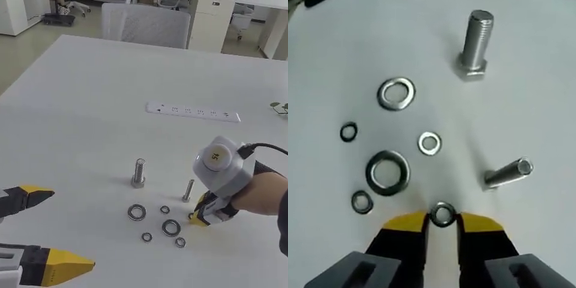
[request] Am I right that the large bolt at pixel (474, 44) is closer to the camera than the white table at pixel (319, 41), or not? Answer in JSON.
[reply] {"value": true}
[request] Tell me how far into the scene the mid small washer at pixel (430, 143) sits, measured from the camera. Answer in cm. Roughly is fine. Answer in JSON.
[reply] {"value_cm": 14}
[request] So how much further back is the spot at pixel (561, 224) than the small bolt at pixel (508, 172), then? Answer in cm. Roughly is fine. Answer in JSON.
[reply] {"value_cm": 3}
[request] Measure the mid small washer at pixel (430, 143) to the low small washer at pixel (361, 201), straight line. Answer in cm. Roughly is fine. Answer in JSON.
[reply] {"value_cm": 7}
